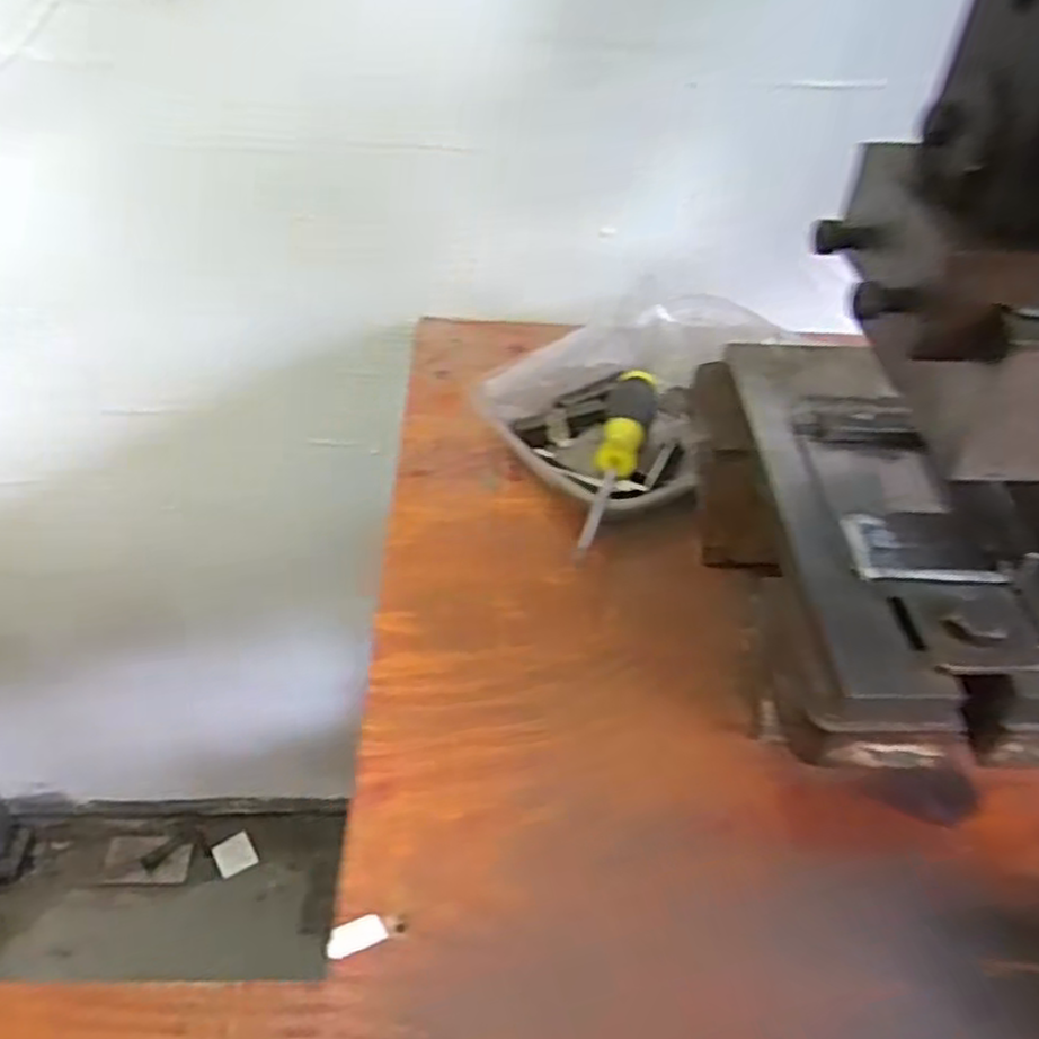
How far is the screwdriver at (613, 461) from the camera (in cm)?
49.5
